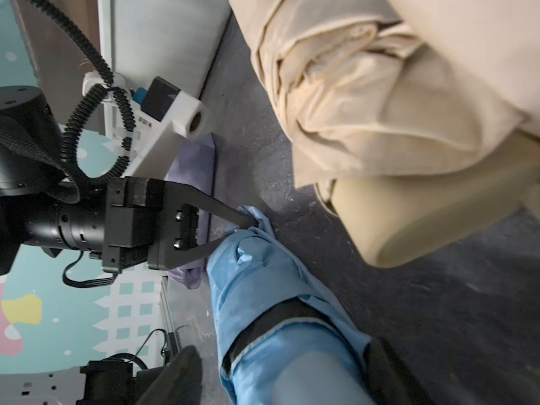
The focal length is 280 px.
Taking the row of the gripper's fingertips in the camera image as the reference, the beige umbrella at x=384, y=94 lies above it.
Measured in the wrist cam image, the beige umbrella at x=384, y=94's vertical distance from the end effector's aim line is 8.0 cm up.
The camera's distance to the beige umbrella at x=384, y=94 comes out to 6.9 cm.
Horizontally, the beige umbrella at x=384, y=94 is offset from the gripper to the right.
